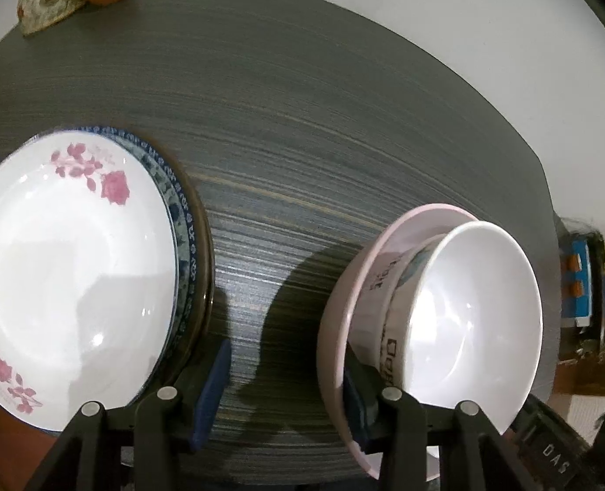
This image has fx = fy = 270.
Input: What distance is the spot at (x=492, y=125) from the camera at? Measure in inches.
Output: Approximately 13.7 in.
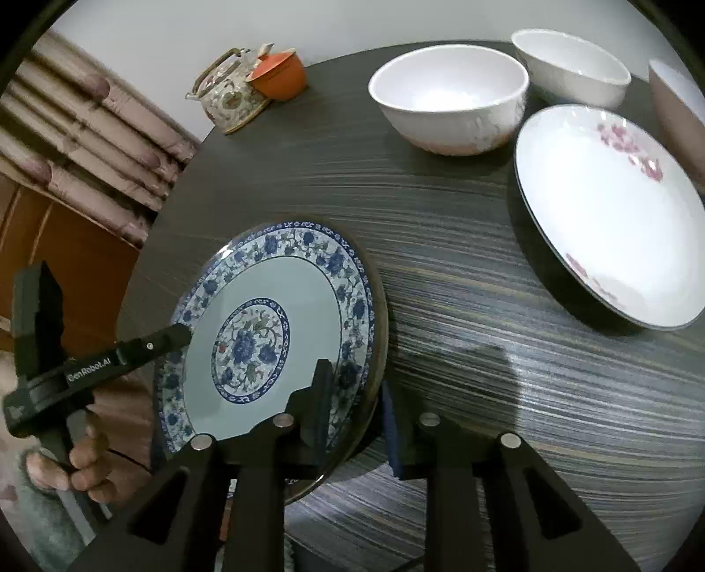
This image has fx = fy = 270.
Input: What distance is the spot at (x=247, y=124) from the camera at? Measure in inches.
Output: Approximately 14.0 in.
